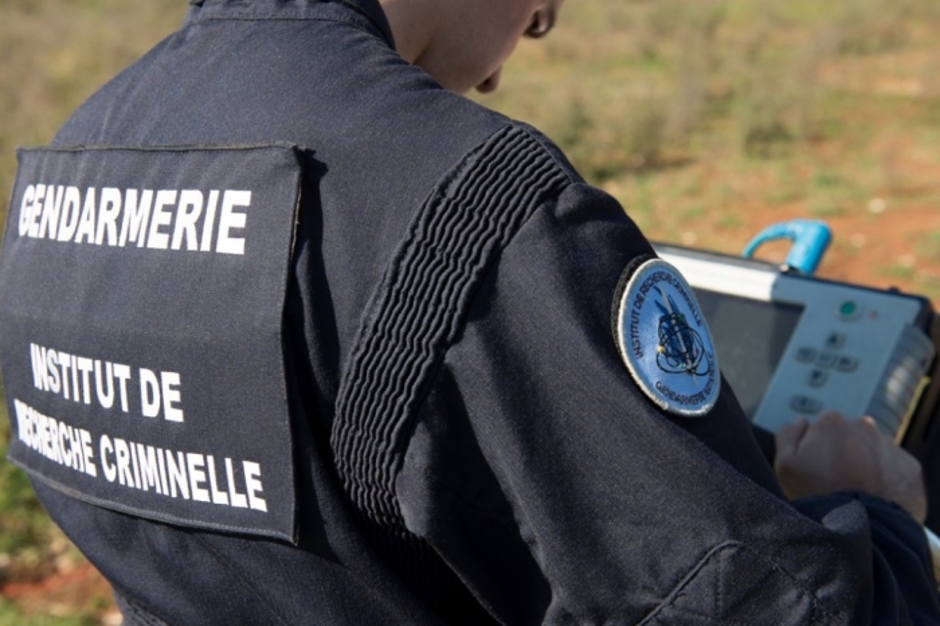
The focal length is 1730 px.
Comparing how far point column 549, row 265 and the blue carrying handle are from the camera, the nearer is point column 549, row 265.
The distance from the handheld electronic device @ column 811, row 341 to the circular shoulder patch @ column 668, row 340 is 0.4 m.
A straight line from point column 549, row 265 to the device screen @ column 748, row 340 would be 0.5 m long.
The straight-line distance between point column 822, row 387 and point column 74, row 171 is 0.6 m.
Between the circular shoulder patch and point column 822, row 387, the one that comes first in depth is the circular shoulder patch.
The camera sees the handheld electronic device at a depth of 1.4 m.
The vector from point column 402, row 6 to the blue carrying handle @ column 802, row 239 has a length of 0.6 m.
